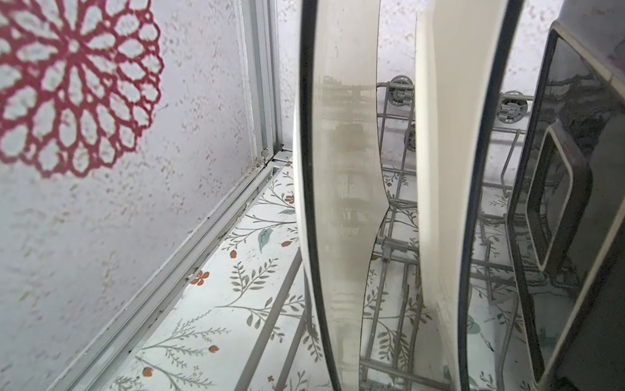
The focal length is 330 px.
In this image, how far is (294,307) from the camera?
0.858 ft

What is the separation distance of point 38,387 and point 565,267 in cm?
36.6

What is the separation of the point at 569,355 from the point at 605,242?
0.189 ft

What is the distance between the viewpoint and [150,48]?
12.05 inches

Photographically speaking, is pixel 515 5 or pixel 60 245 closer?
pixel 515 5

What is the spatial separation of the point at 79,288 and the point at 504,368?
0.332m

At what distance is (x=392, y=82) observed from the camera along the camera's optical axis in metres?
0.416

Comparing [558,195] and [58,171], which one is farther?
[58,171]

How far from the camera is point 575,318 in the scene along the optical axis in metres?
0.132

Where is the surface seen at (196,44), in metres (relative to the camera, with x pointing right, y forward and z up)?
(-0.121, 0.359, 0.146)

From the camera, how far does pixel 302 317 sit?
252 mm

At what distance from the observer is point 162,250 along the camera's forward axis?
358 millimetres

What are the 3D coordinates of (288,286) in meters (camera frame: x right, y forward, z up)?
(-0.021, 0.278, -0.073)

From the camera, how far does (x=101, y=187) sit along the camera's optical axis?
281 millimetres

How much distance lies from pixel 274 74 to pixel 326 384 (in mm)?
376

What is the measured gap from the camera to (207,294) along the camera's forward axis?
0.272 meters

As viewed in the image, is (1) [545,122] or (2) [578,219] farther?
(1) [545,122]
